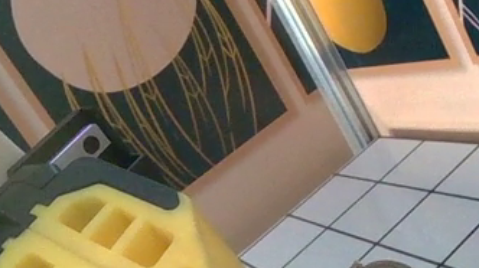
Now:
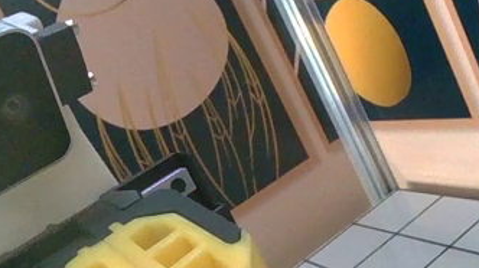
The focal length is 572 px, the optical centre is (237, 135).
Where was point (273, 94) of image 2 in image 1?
[246, 47]
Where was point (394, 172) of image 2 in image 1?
[375, 119]
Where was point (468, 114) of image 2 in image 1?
[446, 55]
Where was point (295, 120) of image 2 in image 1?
[270, 72]
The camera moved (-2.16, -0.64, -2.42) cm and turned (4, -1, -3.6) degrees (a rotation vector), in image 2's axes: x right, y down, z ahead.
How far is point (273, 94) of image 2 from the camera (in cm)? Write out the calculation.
Match in image 1: (246, 47)
Lens distortion: small
Corrected for the turn = (246, 47) rotated by (-4, 1, 3.6) degrees = (260, 88)
Shift in x = 260 - 273 = -13 px
Pixels from centre = 260 - 237 = 23 px
Depth = (focal length * move right - pixels from centre * move ahead) / shift = (572 * (-2.16) - 23 * (-2.42)) / (-13) = (-1235.52 - (-55.66)) / (-13) = -1179.86 / (-13) = 90.8 cm
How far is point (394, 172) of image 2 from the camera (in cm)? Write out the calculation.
Match in image 1: (375, 119)
Lens distortion: small
Corrected for the turn = (375, 119) rotated by (-4, 1, 3.6) degrees = (385, 168)
Shift in x = 385 - 394 = -9 px, too small to triangulate
Depth by eye ≈ 94.6 cm
